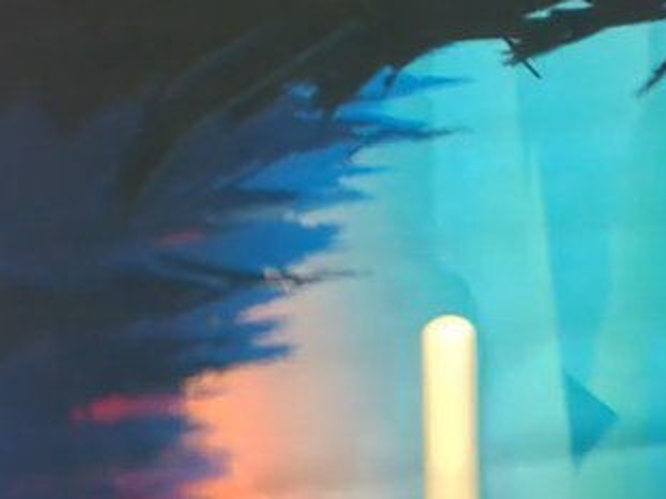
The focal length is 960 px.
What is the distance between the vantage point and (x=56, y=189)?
36.6cm

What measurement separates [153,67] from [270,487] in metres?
0.158

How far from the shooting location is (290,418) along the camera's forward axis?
359 millimetres

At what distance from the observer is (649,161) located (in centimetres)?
35.6

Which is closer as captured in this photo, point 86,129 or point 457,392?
point 457,392

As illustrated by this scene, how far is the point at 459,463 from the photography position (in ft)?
0.524

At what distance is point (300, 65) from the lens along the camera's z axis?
0.362 metres

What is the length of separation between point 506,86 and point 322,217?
0.085 meters

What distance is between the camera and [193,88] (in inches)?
14.33

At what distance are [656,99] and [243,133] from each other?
0.156 meters

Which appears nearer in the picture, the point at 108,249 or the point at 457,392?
the point at 457,392

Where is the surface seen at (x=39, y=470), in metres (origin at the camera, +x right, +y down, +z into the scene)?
(-0.103, 0.079, 0.363)

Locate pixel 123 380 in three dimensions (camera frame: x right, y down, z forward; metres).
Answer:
(-0.075, 0.047, 0.362)

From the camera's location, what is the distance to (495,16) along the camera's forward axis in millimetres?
360

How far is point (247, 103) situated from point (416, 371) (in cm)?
11.6

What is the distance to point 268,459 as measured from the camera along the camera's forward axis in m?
0.359

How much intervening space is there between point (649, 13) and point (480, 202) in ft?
0.318

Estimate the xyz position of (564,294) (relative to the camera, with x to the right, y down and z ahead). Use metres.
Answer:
(0.087, 0.017, 0.356)

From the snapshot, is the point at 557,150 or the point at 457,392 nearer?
the point at 457,392

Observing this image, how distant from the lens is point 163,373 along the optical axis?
0.362 metres

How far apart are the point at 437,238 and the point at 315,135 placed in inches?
2.32
